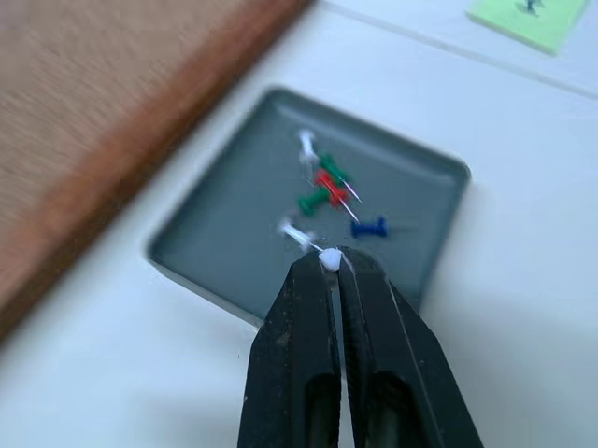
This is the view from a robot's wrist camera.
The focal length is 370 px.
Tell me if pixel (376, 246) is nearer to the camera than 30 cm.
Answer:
yes
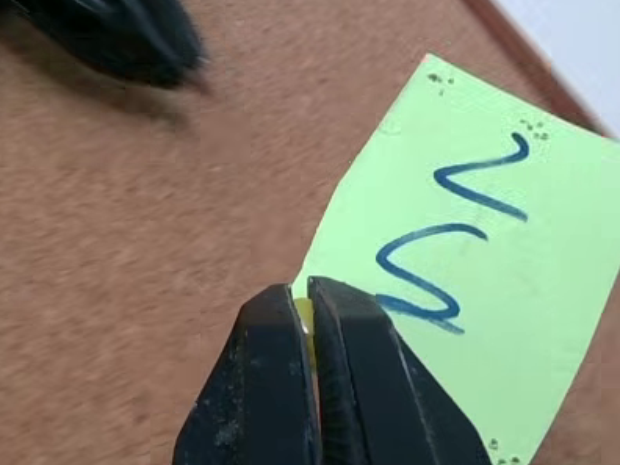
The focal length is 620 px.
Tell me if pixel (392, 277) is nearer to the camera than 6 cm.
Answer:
no
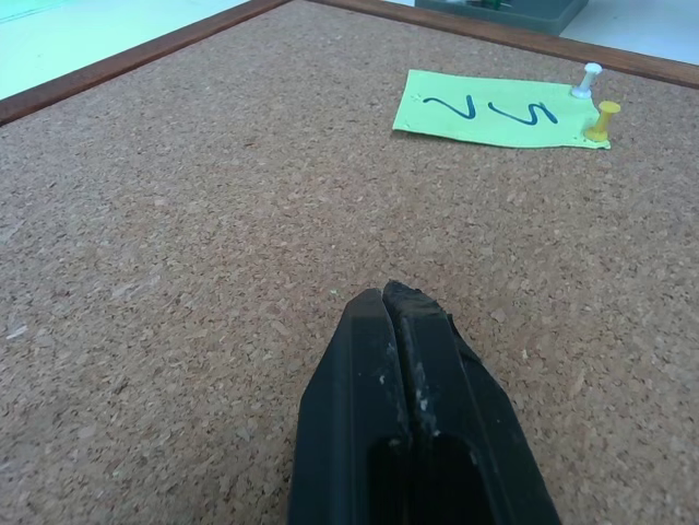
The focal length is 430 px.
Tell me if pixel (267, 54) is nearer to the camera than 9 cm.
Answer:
no
